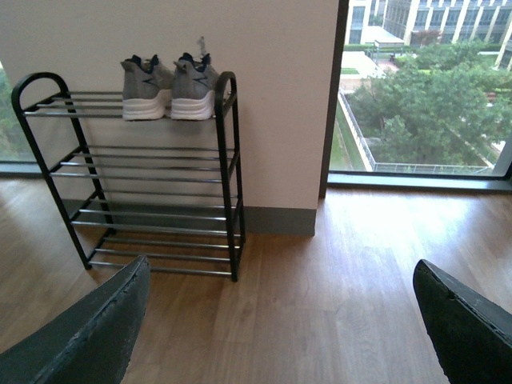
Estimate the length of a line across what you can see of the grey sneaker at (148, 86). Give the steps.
Physical size ≈ 9.6 cm
Opposite edges: (123, 88), (171, 86)
Size in the image = √((171 − 123)² + (88 − 86)²) = 48 px
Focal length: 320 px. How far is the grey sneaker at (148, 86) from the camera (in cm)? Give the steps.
Depth = focal length × physical size ÷ size in the image = 320 × 9.6 ÷ 48 = 64.0 cm
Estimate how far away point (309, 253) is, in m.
1.040
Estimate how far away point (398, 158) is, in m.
1.285
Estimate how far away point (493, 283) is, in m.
0.918
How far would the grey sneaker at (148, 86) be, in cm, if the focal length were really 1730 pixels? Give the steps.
Depth = focal length × physical size ÷ size in the image = 1730 × 9.6 ÷ 48 = 346.0 cm
